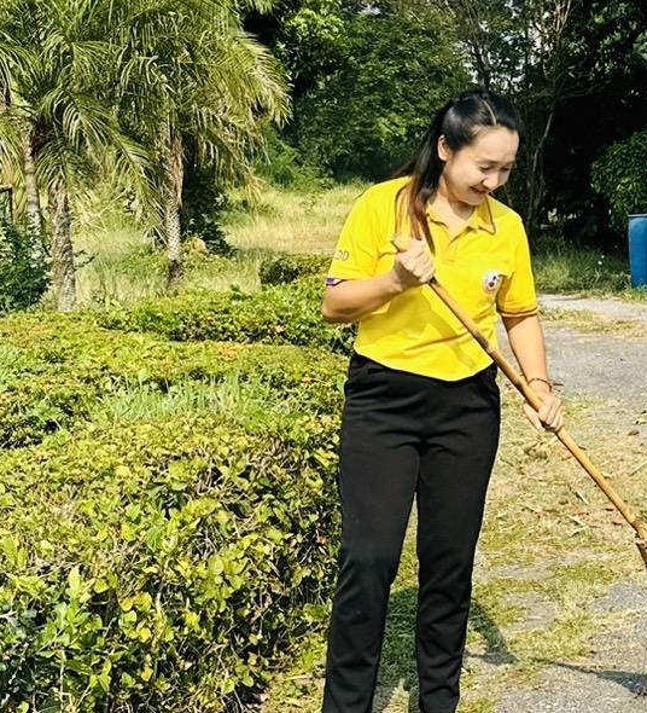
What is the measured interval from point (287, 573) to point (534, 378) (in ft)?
4.04

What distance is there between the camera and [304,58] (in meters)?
30.3

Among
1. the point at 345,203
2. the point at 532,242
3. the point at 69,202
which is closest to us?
the point at 69,202

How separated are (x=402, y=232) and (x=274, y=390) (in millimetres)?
2356

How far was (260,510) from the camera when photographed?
4750 mm

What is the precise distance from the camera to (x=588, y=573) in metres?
5.88

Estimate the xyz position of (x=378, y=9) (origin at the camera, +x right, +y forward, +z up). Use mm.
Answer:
(1735, 46214, 11101)

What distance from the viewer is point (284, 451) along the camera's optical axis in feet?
16.7

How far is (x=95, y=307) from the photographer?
11.0 metres

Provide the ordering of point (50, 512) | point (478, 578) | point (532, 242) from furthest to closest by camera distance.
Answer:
point (532, 242) > point (478, 578) > point (50, 512)

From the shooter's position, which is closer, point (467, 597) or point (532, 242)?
point (467, 597)

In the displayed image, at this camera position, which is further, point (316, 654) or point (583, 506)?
point (583, 506)

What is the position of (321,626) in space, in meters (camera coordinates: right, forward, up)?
(0.00, 5.38, -0.96)

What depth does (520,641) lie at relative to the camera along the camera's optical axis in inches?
202

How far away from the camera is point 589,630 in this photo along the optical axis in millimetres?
5195

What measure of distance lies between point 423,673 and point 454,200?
1.36 meters

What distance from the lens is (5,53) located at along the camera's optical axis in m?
11.5

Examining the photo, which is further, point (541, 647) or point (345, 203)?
point (345, 203)

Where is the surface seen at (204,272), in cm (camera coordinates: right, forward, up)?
(-151, 1891, 108)

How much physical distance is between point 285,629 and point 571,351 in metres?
7.63

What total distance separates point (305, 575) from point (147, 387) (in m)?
1.51

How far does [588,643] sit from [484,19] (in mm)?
18550

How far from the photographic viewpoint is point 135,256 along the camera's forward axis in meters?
21.0
